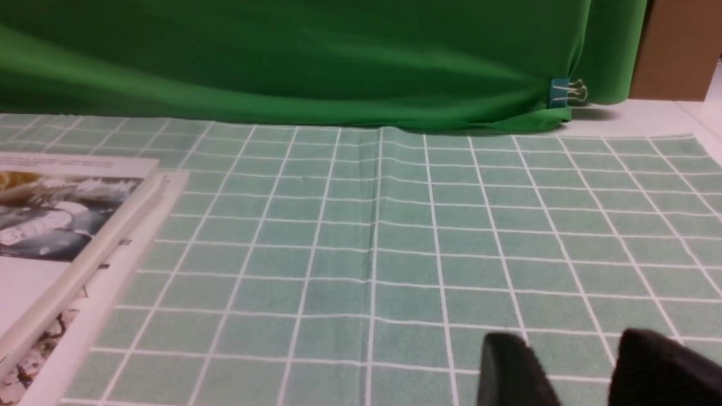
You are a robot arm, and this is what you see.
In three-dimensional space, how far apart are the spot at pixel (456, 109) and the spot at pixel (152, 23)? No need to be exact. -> Just about 33 cm.
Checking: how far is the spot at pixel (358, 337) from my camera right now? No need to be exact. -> 33 cm from the camera.
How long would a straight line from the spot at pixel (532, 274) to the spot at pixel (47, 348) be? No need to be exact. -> The distance is about 30 cm.
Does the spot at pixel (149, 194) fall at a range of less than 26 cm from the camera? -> nope
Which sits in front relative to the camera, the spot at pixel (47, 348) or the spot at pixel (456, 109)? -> It looks like the spot at pixel (47, 348) is nearer.
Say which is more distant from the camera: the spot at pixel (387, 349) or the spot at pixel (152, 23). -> The spot at pixel (152, 23) lies farther out.
